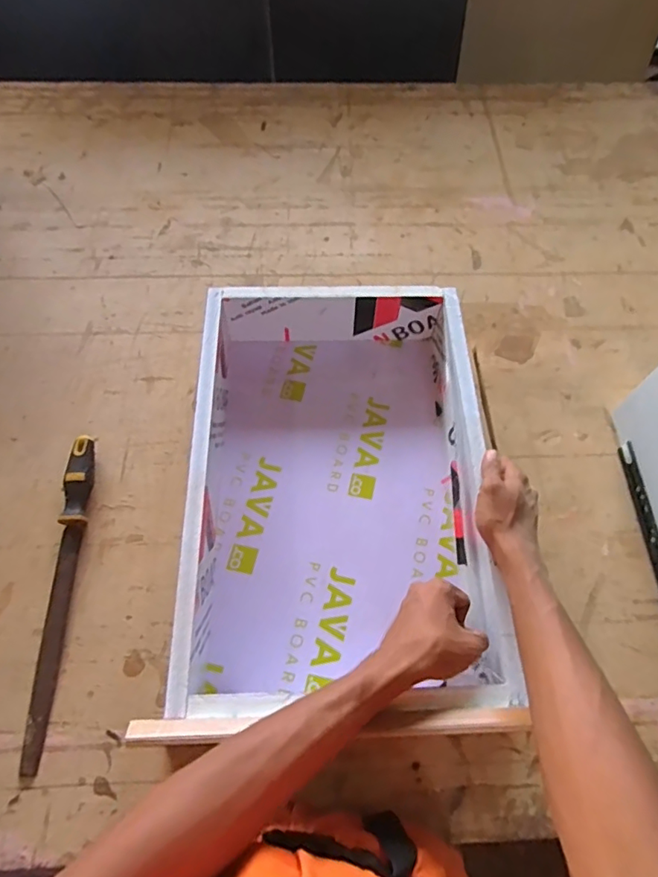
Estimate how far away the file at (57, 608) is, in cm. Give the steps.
Endpoints: (86, 436), (31, 781)
Real span ≈ 39.5 cm
Apparent span = √((86 - 31)² + (781 - 436)²) = 349 px
Focal length ≈ 530 px
Depth = focal length × real span / apparent span = 530 × 39.5 / 349 = 60.0 cm
